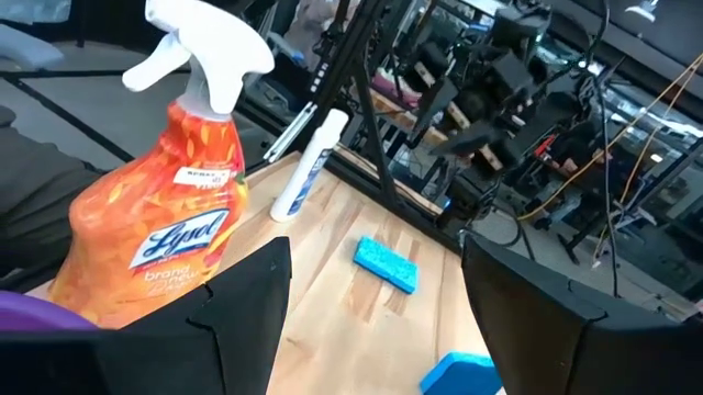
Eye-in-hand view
<question>What's the along-axis gap between the gripper tips and the orange spray bottle at [166, 221]? In inches, please. No need to be exact. Answer in a sentence.</question>
<answer>Along the tool axis, the orange spray bottle at [166, 221] sits beyond the tool tip by 5 inches.</answer>
<question>Is the orange spray bottle at [166, 221] located on the left relative to the gripper in this image? Answer yes or no.</question>
<answer>Yes</answer>
